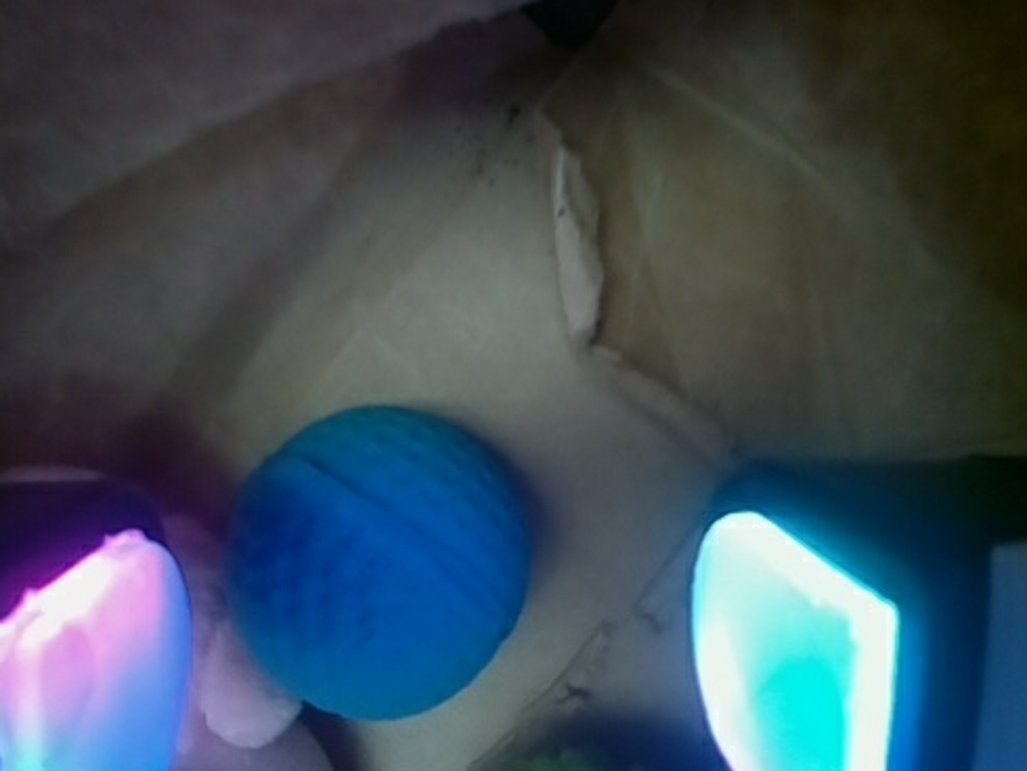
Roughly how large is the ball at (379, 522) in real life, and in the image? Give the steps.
Actual span: about 3.9 cm
Endpoints: (379, 407), (379, 719)
Span in the image = 719 - 407 = 312 px
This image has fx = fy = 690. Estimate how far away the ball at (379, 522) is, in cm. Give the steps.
Distance = focal length * actual span / span in the image = 690 * 3.9 / 312 = 8.6 cm
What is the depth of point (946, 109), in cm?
10.4
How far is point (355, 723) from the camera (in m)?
0.11
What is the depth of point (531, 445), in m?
0.11
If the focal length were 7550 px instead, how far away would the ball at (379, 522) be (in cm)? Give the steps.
Distance = focal length * actual span / span in the image = 7550 * 3.9 / 312 = 94.4 cm
